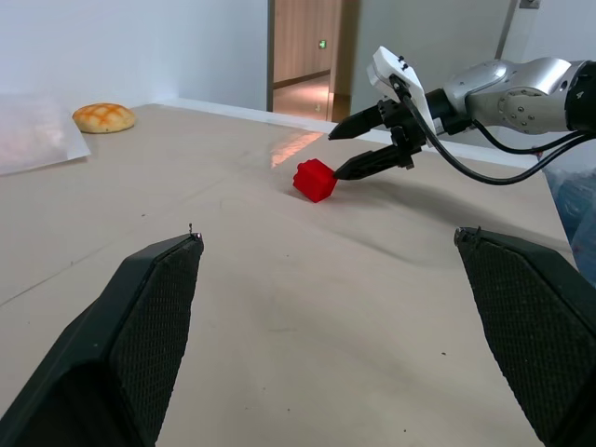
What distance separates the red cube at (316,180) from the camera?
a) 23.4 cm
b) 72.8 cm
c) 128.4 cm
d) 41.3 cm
d
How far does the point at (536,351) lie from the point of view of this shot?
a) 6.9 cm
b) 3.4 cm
a
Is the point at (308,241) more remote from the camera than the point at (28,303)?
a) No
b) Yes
b
